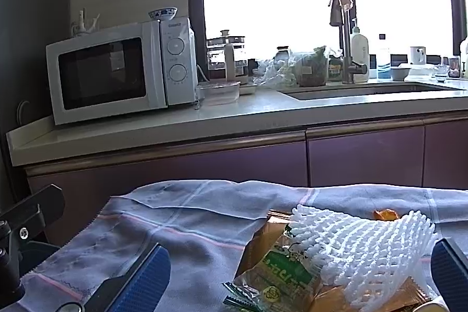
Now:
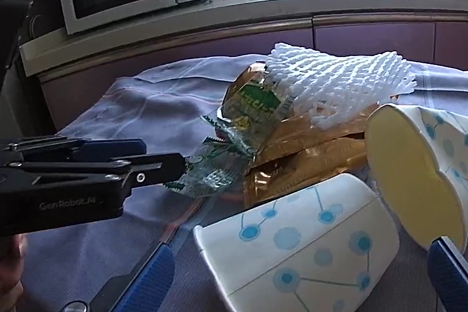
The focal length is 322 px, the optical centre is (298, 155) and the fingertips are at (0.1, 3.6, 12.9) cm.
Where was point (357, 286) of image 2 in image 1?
out of view
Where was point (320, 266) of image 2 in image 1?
out of view
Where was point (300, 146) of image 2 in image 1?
out of view
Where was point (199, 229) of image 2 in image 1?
out of view
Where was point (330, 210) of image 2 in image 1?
out of view
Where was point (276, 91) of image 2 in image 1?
[305, 262]
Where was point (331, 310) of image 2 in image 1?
out of view
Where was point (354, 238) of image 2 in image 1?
out of view
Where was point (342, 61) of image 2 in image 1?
[369, 228]
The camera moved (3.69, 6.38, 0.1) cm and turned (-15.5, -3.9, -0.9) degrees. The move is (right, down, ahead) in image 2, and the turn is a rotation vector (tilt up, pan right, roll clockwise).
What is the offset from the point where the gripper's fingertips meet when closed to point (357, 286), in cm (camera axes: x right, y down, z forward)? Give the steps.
Same point in image 1: out of view, so can't triangulate
Depth ~ 12.3 cm
Right of the camera ~ 2.4 cm
Down from the camera ~ 5.4 cm
Offset = (right, down, depth) - fingertips = (2.4, 5.4, 12.3) - (0.1, 3.6, 12.9) = (2.3, 1.8, -0.6) cm
Between the fingers? maybe
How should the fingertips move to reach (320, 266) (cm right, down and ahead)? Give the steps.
Same point in image 1: out of view, so can't triangulate
Depth ~ 12.0 cm
Right of the camera ~ 0.8 cm
Down from the camera ~ 4.3 cm
Offset = (right, down, depth) - fingertips = (0.8, 4.3, 12.0) - (0.1, 3.6, 12.9) = (0.7, 0.7, -0.9) cm
Between the fingers? yes
